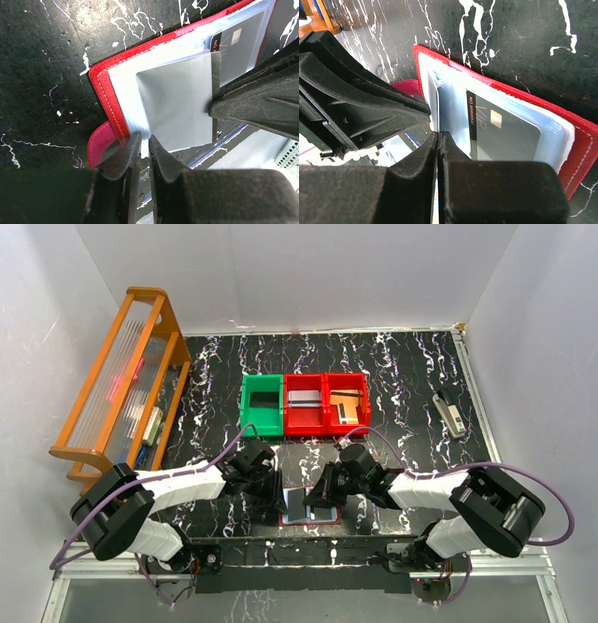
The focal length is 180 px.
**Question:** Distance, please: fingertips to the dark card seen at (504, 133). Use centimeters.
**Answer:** 5.3 cm

